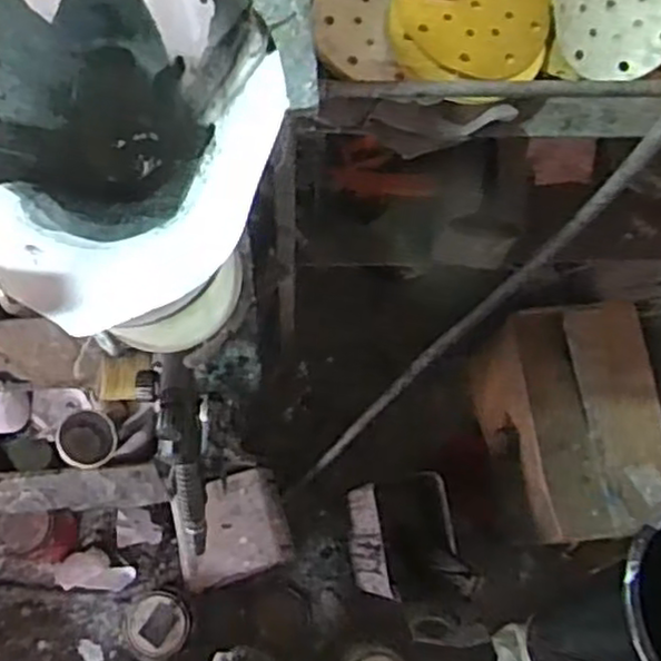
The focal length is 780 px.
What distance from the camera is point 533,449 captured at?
1133mm

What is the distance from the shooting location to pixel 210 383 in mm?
587

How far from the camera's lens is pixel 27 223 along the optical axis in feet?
0.87

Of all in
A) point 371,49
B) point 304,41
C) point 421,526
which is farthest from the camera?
point 421,526

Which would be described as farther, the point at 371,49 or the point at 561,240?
the point at 561,240

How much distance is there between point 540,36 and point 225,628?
101.9 cm

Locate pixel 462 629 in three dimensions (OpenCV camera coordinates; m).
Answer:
(0.159, 0.367, 1.003)

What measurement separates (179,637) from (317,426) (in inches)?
17.43

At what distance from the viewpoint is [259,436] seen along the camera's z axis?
54.85 inches

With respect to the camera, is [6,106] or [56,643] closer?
[6,106]

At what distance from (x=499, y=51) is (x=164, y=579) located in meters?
0.97

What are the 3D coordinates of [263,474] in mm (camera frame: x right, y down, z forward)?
(-111, 228, 1259)

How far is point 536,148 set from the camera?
112.8 cm

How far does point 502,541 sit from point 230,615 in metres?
0.47

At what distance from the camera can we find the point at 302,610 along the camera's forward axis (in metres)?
1.31

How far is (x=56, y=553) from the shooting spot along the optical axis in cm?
128.7

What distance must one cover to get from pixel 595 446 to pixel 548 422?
0.247 feet

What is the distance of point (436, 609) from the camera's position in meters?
1.09

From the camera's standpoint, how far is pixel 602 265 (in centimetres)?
123.5

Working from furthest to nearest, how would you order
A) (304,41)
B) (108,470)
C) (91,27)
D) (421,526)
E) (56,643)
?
1. (56,643)
2. (421,526)
3. (108,470)
4. (304,41)
5. (91,27)

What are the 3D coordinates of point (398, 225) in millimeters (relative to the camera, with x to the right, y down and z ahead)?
(85, -136, 1011)

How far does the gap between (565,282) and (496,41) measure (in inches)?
24.43

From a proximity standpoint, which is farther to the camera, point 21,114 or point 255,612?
point 255,612
